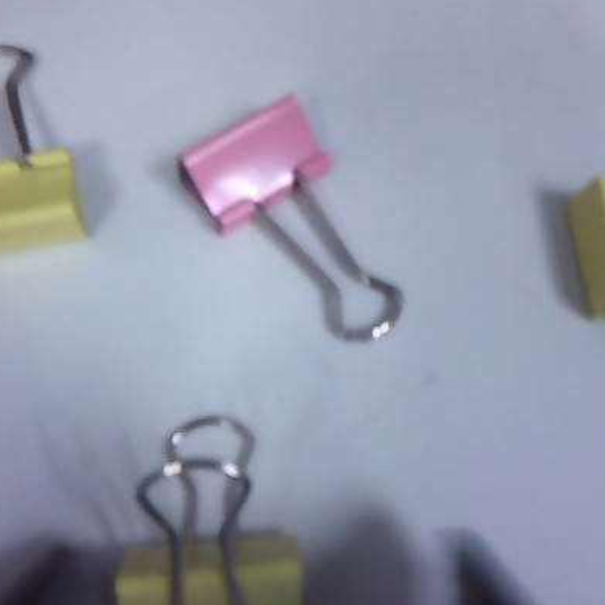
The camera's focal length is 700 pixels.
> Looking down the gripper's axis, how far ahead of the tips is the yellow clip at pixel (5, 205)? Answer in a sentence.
The axial distance from the jaws to the yellow clip at pixel (5, 205) is 42 mm.
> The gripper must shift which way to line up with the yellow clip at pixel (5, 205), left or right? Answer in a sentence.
In this image, the yellow clip at pixel (5, 205) sits on the gripper's left.
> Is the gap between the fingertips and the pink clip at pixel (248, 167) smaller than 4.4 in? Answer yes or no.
yes
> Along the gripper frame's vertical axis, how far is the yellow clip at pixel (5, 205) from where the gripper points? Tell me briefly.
Go 34 mm up.
